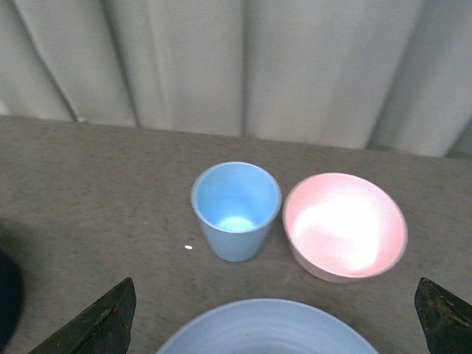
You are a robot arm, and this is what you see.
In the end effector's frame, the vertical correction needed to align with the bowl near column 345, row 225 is 14 centimetres down.
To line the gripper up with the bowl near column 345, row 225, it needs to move 11 centimetres right.
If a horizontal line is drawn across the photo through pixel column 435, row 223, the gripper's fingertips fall below it.
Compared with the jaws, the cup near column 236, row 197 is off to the left.
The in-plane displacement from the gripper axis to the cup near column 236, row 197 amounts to 1 centimetre left and 9 centimetres down.
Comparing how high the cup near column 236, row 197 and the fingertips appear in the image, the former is higher.
